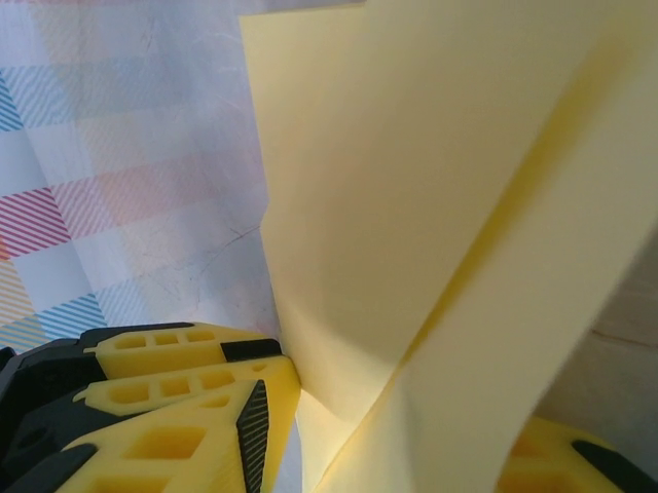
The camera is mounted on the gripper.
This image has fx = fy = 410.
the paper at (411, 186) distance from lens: 77 mm.
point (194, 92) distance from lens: 136 mm.
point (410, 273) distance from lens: 81 mm.
